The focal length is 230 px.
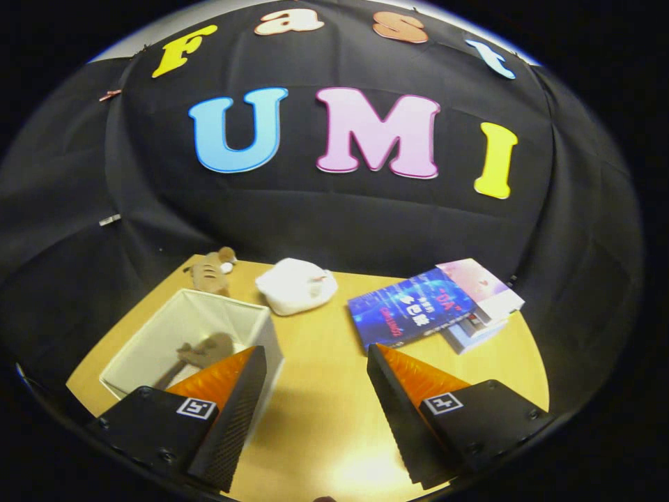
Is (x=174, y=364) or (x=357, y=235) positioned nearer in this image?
(x=174, y=364)

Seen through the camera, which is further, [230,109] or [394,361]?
[230,109]

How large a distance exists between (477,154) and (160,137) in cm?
111.1

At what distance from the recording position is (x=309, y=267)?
521mm

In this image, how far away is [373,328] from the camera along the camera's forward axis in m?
0.444

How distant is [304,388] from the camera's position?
0.344m

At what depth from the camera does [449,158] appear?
1.953ft

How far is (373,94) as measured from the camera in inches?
19.54

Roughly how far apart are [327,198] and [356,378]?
560 millimetres

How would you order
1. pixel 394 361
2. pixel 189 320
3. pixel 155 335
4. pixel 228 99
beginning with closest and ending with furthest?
1. pixel 394 361
2. pixel 155 335
3. pixel 189 320
4. pixel 228 99

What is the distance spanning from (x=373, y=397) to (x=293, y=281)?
12.79 inches

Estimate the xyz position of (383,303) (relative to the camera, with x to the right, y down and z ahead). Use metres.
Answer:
(0.114, 0.137, 0.503)

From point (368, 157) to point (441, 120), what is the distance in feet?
0.928

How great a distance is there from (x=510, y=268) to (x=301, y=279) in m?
0.953

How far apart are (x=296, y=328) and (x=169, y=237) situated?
2.320 feet

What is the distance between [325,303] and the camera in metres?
0.564

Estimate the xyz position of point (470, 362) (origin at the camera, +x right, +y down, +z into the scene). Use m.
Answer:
(0.309, 0.275, 0.384)

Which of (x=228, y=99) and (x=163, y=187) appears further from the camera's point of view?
(x=163, y=187)

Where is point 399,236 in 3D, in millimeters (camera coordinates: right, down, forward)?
(218, -58, 743)

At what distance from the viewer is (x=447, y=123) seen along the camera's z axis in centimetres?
53.0

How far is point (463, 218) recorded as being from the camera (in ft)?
2.302

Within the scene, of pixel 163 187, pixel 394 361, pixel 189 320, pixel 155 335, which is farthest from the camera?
pixel 163 187

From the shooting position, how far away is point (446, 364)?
1.274 ft
